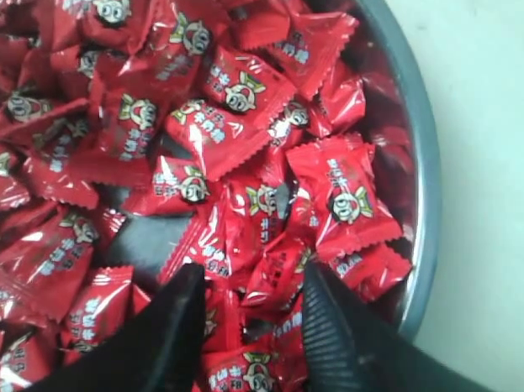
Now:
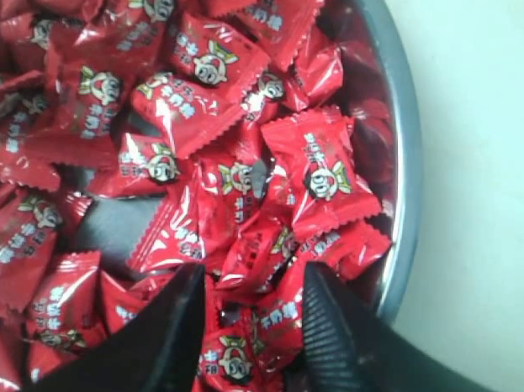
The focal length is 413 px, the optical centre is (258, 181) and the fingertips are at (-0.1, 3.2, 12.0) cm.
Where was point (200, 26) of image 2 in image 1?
[232, 58]
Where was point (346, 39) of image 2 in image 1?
[368, 71]
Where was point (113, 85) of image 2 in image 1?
[150, 111]
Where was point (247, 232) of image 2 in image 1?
[272, 252]
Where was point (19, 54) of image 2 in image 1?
[65, 82]
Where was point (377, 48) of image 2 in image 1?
[398, 80]
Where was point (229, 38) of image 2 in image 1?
[258, 69]
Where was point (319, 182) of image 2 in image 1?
[342, 206]
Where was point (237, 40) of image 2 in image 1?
[266, 72]
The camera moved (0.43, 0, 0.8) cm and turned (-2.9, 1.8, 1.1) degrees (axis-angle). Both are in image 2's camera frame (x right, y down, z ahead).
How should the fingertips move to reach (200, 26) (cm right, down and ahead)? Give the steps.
In image 1: (232, 58)
Lens distortion: small
With the camera's turn undone = (232, 58) rotated by (2.9, -1.8, -1.1) degrees = (216, 35)
Shift in x = 216 - 200 = 16 px
Pixels from centre = 216 - 258 = -42 px
Depth = (focal length * move right - pixels from centre * move ahead) / shift = (413 * 0.43 - (-42) * 0.8) / 16 = (177.59 - (-33.6)) / 16 = 211.19 / 16 = 13.2 cm
Right of the camera = (x - centre x) * depth / focal length = (200 - 258) * 13.2 / 413 = -1.9 cm
Down from the camera = (y - centre y) * depth / focal length = (26 - 181) * 13.2 / 413 = -5.0 cm
From the fingertips = (right, down, depth) - fingertips = (-1.9, -5.0, 13.2) - (-0.1, 3.2, 12.0) = (-1.8, -8.2, 1.2) cm
Between the fingers? no
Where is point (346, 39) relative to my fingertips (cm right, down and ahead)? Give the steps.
In image 1: (368, 71)
Lens distortion: small
With the camera's turn undone = (368, 71) rotated by (2.9, -1.8, -1.1) degrees = (353, 47)
Shift in y = 47 - 39 = 8 px, too small to triangulate
Depth by eye ≈ 13.8 cm
Right of the camera = (x - centre x) * depth / focal length = (346 - 258) * 13.8 / 413 = 2.9 cm
Down from the camera = (y - centre y) * depth / focal length = (39 - 181) * 13.8 / 413 = -4.7 cm
From the fingertips = (right, down, depth) - fingertips = (2.9, -4.7, 13.8) - (-0.1, 3.2, 12.0) = (3.0, -7.9, 1.8) cm
Between the fingers? no
